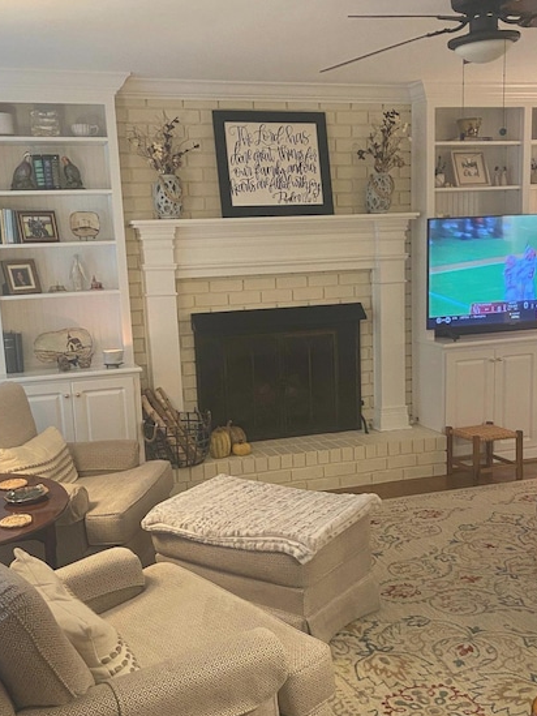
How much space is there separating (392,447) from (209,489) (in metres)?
2.15

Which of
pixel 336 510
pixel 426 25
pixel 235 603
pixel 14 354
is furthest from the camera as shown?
pixel 14 354

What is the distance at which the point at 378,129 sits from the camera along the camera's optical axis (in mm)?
5523

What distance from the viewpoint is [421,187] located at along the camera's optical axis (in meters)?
5.58

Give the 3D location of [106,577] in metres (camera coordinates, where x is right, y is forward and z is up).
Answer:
(-0.52, 2.56, -0.70)

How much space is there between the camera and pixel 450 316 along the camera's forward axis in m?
5.53

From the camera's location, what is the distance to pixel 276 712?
208cm

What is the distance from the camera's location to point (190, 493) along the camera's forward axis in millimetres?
3486

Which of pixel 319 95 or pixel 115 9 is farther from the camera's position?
pixel 319 95

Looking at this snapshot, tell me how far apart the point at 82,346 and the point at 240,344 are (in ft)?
3.40

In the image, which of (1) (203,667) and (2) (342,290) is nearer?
(1) (203,667)

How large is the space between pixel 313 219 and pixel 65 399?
1.93 metres

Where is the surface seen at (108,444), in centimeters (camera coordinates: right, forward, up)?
(-82, 417, -44)

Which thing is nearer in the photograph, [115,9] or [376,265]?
[115,9]

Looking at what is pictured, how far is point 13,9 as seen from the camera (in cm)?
340

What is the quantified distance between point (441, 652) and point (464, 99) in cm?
377

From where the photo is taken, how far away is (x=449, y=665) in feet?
9.76

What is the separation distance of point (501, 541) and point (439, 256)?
2.04 metres

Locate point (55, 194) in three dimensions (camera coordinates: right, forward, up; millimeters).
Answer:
(-1257, 4890, 956)

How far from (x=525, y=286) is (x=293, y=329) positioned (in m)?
1.62

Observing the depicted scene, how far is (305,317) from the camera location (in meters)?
5.51

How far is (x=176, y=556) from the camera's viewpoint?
3.25 m

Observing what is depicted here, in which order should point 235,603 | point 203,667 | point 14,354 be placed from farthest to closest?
1. point 14,354
2. point 235,603
3. point 203,667
